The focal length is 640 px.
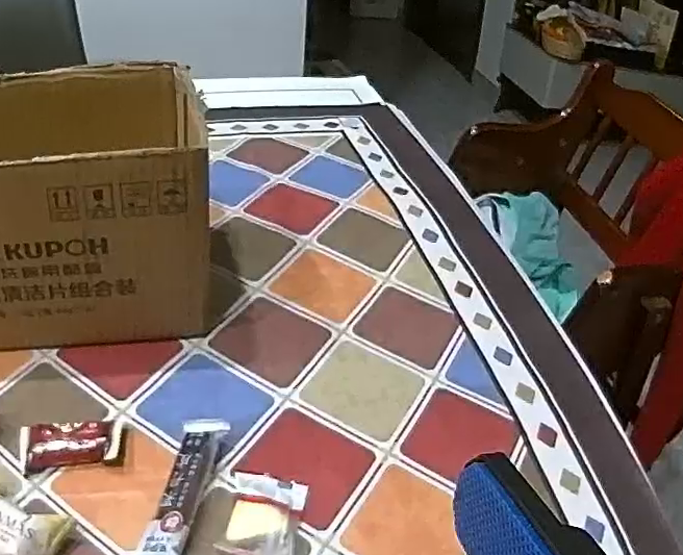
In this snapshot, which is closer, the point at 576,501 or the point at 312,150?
the point at 576,501

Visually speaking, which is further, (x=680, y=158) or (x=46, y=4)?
(x=46, y=4)

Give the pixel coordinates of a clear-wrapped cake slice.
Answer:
[260, 516]

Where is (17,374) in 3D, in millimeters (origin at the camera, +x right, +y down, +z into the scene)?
(-214, 67, 387)

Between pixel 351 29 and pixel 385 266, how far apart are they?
3178 mm

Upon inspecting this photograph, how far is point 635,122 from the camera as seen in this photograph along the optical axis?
814 mm

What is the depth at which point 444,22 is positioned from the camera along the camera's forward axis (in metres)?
3.212

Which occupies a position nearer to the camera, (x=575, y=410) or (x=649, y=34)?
(x=575, y=410)

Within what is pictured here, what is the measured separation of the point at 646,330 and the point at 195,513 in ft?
1.807

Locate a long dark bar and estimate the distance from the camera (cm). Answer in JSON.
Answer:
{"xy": [182, 502], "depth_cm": 32.1}

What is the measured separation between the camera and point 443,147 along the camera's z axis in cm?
235.0

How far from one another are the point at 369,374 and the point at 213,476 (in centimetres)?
13.2

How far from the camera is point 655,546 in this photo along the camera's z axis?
0.349m

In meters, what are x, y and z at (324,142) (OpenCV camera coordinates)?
(-0.016, -0.149, 0.702)

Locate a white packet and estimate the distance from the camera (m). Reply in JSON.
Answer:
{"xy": [9, 528], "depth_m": 0.275}

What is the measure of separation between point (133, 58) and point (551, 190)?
106.3 cm

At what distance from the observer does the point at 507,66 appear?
2.560 m

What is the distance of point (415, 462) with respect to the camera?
1.261 feet

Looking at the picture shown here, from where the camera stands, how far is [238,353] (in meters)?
0.436

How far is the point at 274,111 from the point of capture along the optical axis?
0.752m
